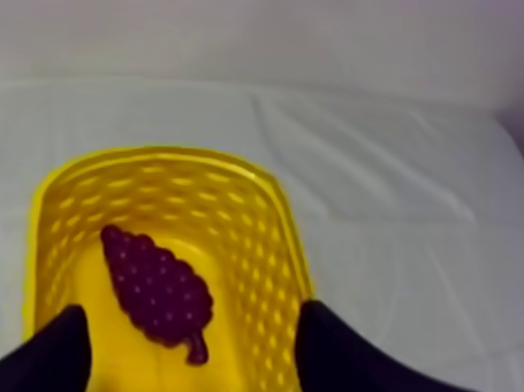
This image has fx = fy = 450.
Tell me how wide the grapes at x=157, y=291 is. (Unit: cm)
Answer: roughly 6.3 cm
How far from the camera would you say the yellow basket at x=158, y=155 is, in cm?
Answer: roughly 32.8 cm
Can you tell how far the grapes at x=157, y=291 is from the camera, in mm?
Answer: roughly 329 mm
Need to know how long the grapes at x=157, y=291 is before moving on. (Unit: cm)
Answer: roughly 11.7 cm
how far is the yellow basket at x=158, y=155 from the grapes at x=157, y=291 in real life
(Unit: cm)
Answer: roughly 10.1 cm
